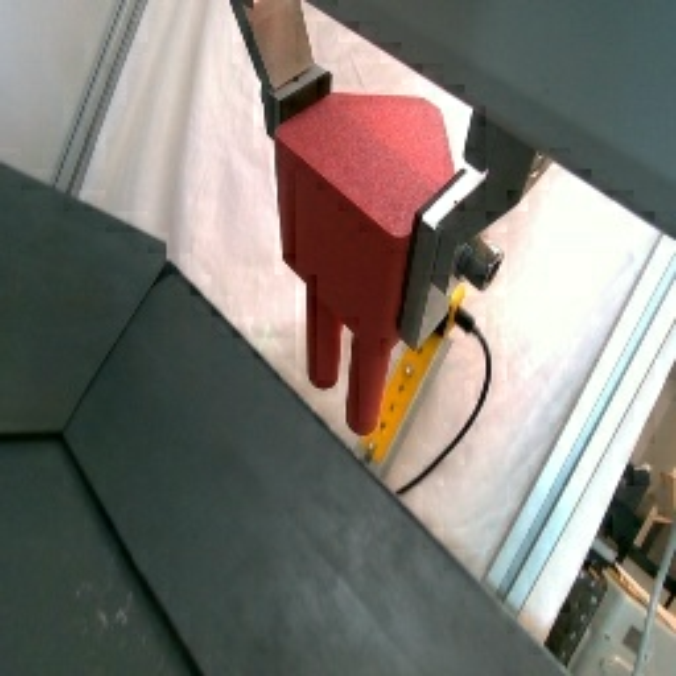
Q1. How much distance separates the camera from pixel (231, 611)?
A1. 13.8in.

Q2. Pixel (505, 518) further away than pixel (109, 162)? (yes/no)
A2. No.

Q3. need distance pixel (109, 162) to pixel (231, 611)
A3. 28.8in.

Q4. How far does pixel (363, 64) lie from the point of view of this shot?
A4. 24.5in.

